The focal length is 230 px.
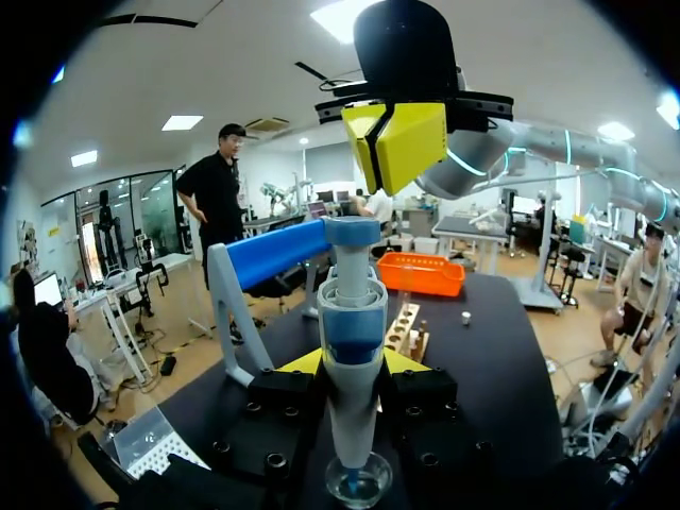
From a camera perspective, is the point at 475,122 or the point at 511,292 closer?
the point at 475,122

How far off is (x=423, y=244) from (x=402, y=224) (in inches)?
26.12

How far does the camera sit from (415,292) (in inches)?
28.58

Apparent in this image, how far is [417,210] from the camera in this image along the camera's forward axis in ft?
12.72

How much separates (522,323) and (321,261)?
584mm

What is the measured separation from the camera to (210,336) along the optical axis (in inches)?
65.56

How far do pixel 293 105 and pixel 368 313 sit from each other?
12.962 feet

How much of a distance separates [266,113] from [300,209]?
77.64 inches

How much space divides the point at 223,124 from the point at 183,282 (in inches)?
113.66

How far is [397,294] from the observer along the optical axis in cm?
71.9

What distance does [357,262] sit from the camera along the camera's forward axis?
0.09 m

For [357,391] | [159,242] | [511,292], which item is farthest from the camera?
[159,242]

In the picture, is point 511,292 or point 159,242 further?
point 159,242

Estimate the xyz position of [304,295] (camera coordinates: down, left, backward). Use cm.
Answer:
(34.8, 50.9, -247.8)

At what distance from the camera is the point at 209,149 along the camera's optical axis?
3.77 meters

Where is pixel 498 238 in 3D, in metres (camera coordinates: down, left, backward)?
(-0.228, -1.287, -1.640)

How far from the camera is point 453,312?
58.5cm

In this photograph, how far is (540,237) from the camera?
11.670ft

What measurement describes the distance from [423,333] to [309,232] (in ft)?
0.99

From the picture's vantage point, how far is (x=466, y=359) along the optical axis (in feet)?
1.31

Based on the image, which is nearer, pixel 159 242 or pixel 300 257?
pixel 300 257

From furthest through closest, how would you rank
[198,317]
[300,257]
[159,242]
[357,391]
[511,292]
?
[159,242], [198,317], [511,292], [300,257], [357,391]

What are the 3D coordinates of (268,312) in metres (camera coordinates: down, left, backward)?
(0.481, 0.816, -2.123)
